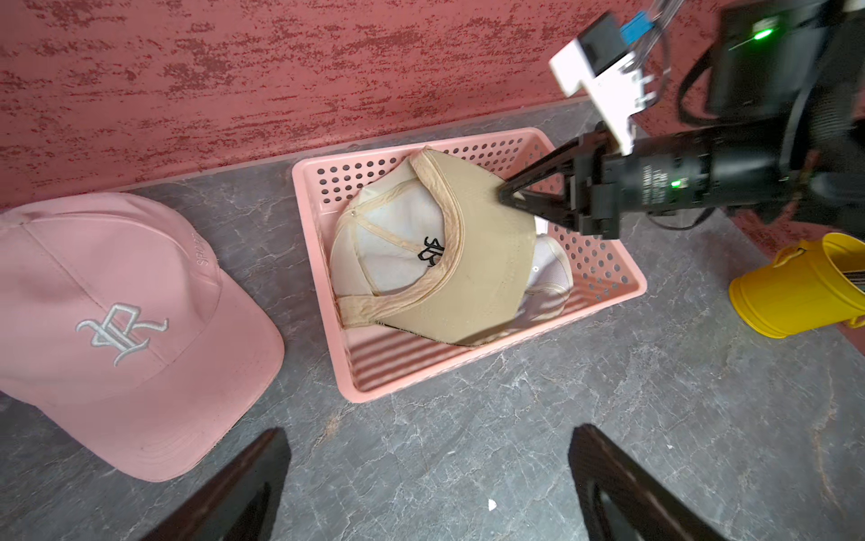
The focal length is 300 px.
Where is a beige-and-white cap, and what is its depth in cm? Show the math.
Pixel: (434, 250)
Opposite edges: (336, 230), (532, 260)
Span in the image = √((532 − 336)² + (260 − 230)²) = 198 px
Physical span ≈ 22.5 cm
Depth = focal length × physical span / span in the image = 300 × 22.5 / 198 = 34.1 cm
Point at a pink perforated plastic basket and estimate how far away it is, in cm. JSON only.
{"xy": [383, 359], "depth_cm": 33.6}
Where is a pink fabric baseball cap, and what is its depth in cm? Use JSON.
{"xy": [142, 350], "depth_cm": 24.9}
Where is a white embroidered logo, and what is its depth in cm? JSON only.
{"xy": [109, 335], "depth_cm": 23.3}
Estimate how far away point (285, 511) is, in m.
0.264
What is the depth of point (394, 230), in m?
0.370
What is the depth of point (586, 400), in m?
0.352
